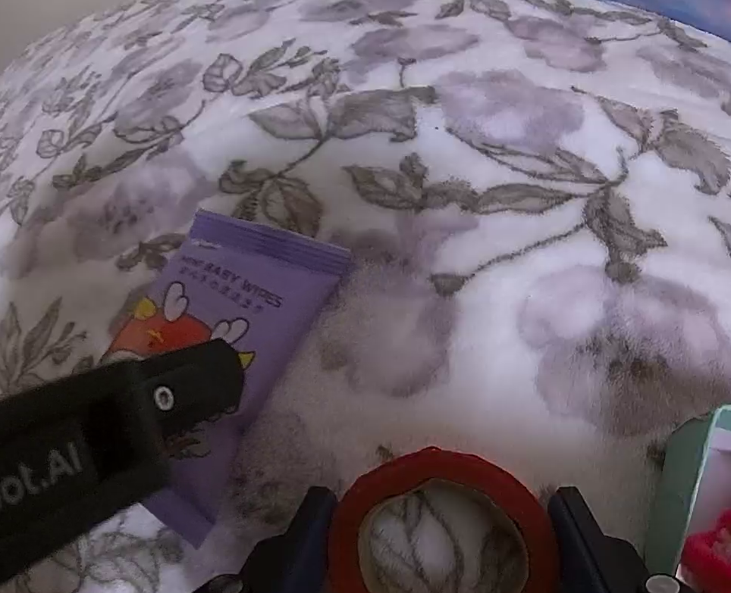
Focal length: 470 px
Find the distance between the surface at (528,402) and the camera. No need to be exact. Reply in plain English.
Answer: Estimated at 5 in.
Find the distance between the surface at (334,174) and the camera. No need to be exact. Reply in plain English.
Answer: Estimated at 7 in.
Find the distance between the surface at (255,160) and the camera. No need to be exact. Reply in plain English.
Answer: Estimated at 8 in.
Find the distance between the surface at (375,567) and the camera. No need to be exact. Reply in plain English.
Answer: Estimated at 4 in.
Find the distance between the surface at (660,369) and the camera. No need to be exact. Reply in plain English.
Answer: Estimated at 5 in.
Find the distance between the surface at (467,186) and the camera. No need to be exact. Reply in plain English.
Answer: Estimated at 7 in.
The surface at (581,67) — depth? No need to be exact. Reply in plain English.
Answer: The camera is 8 in from the surface at (581,67).
